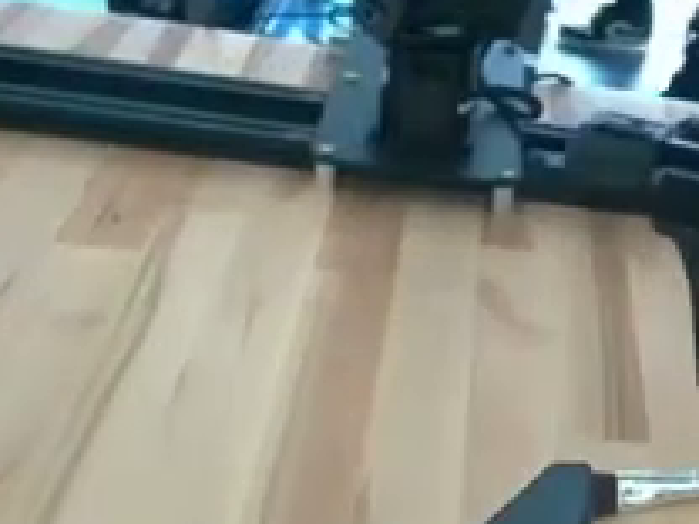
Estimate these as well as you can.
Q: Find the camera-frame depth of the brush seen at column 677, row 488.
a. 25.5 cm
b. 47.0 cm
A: b.
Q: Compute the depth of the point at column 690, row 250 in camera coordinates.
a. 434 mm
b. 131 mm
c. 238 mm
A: a.
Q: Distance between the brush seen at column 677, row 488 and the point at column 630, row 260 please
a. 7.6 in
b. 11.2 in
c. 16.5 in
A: a.
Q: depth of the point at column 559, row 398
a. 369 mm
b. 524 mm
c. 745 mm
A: b.
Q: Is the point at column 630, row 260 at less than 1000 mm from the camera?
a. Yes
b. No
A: a.
